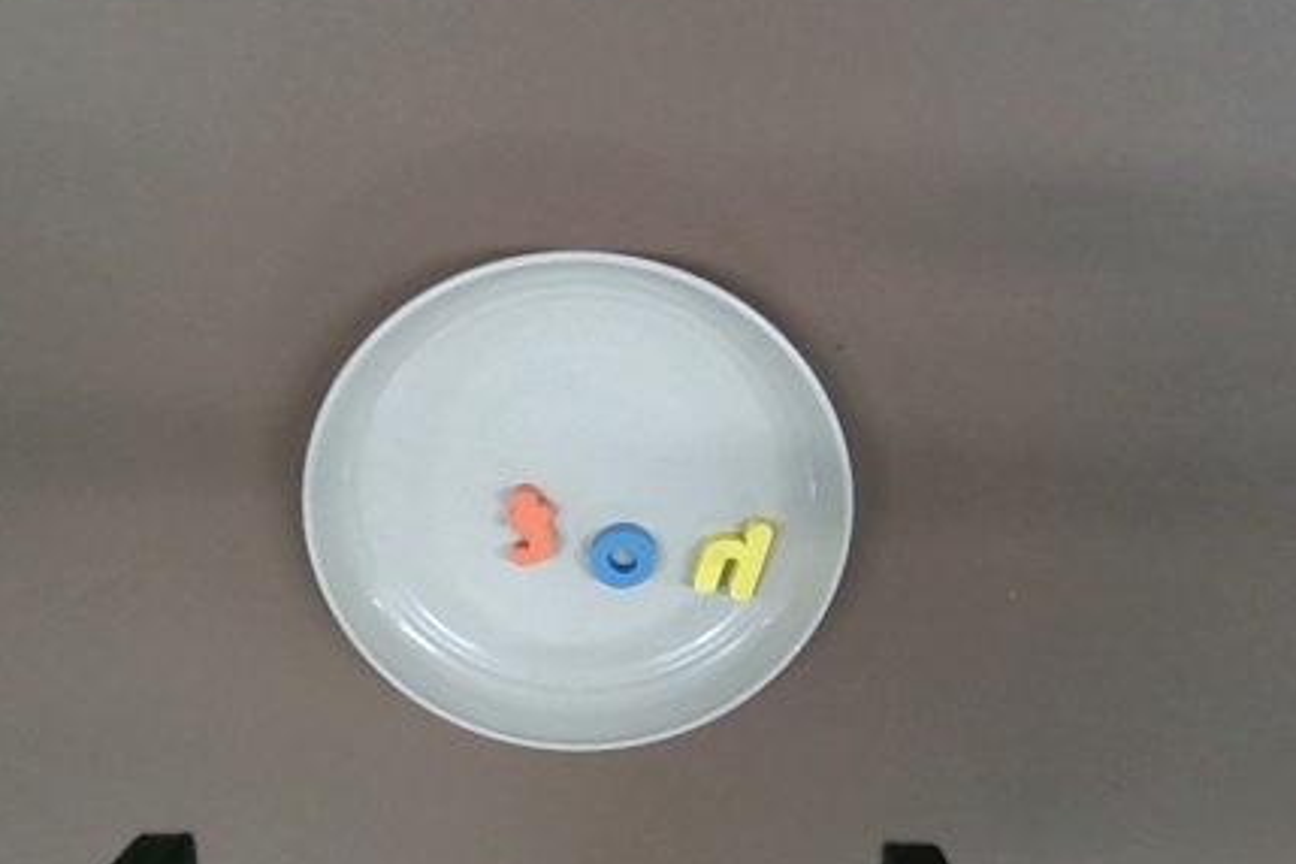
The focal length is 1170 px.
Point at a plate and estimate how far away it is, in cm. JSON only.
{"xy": [602, 409], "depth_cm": 43.0}
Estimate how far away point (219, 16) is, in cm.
38.1
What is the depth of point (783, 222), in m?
0.41
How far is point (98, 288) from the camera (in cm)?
41.3
